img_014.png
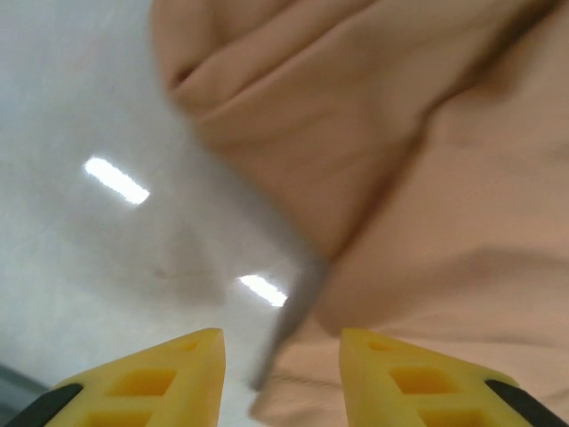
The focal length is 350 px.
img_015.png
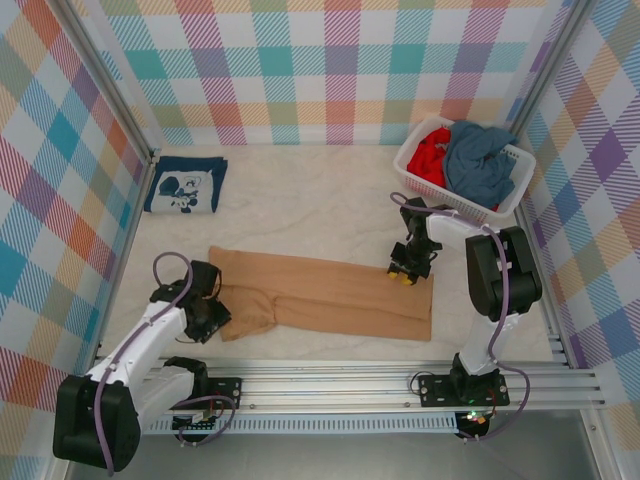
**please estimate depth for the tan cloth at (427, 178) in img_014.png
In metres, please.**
0.099 m

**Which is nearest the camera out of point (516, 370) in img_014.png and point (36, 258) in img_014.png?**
point (36, 258) in img_014.png

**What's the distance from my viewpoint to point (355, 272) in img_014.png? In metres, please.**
0.105 m

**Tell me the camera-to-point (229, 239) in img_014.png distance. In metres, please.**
0.099 m

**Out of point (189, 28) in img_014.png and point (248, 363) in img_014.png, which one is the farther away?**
point (248, 363) in img_014.png

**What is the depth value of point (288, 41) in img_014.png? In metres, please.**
0.081 m

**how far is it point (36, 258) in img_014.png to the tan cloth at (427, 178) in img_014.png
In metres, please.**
0.111 m

